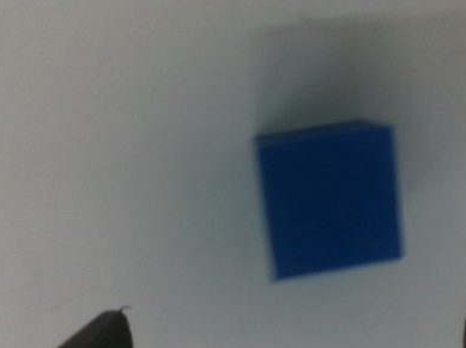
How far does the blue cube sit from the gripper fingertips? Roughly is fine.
9 cm
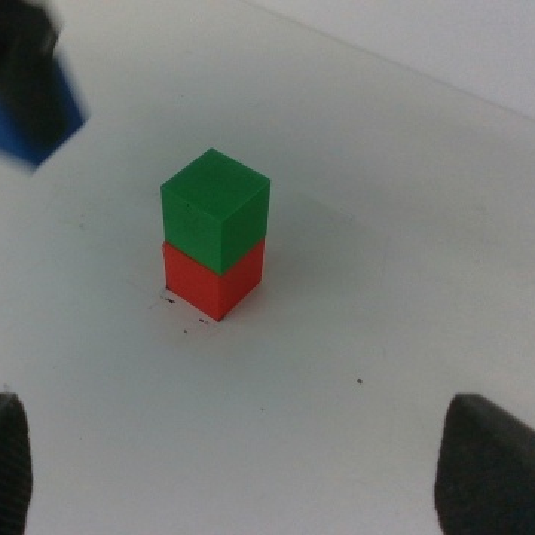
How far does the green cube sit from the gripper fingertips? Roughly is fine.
30 cm
